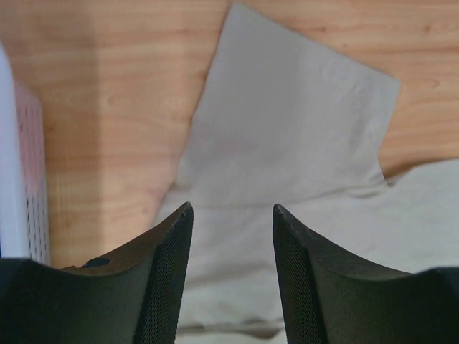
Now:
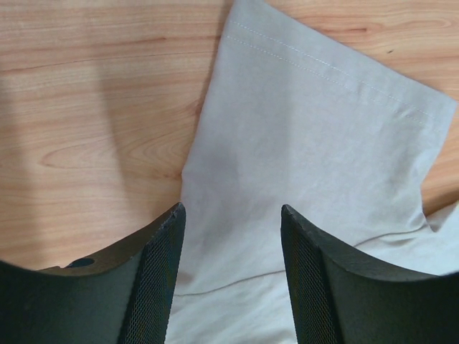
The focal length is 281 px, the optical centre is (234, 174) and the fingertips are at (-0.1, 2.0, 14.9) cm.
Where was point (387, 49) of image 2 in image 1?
[342, 43]
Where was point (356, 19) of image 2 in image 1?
[318, 22]
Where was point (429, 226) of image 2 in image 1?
[386, 183]
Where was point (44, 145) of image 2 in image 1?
[111, 92]
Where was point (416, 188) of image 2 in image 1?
[371, 149]
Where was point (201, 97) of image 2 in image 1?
[207, 69]
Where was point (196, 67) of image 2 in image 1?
[205, 48]
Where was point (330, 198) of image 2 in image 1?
[302, 151]
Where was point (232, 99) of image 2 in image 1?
[228, 71]
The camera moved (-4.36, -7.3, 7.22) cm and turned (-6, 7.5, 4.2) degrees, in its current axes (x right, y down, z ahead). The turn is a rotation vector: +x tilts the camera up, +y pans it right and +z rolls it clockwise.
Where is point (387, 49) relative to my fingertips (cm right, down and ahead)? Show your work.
Same point in image 1: (342, 43)
Lens distortion: small
With the camera's turn undone = (342, 43) rotated by (6, -7.5, -4.2) degrees = (295, 5)
Disparity in x = 295 - 387 = -92 px
Pixels from centre = 295 - 234 = 61 px
Depth = (focal length · move right - pixels from centre · move ahead) / disparity = (281 · (-4.36) - 61 · 7.22) / (-92) = (-1225.16 - 440.42) / (-92) = -1665.58 / (-92) = 18.1 cm
Right of the camera ≈ 10.0 cm
Down from the camera ≈ -8.2 cm
Offset = (right, down, depth) - fingertips = (10.0, -8.2, 18.1) - (-0.1, 2.0, 14.9) = (10.1, -10.2, 3.2) cm
Between the fingers? no
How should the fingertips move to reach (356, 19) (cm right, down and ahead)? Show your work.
Same point in image 1: (318, 22)
Lens distortion: small
With the camera's turn undone = (318, 22) rotated by (6, -7.5, -4.2) degrees = (271, -18)
Disparity in x = 271 - 356 = -85 px
Pixels from centre = 271 - 234 = 37 px
Depth = (focal length · move right - pixels from centre · move ahead) / disparity = (281 · (-4.36) - 37 · 7.22) / (-85) = (-1225.16 - 267.14) / (-85) = -1492.3 / (-85) = 17.6 cm
Right of the camera ≈ 7.8 cm
Down from the camera ≈ -9.8 cm
Offset = (right, down, depth) - fingertips = (7.8, -9.8, 17.6) - (-0.1, 2.0, 14.9) = (7.9, -11.8, 2.7) cm
Between the fingers? no
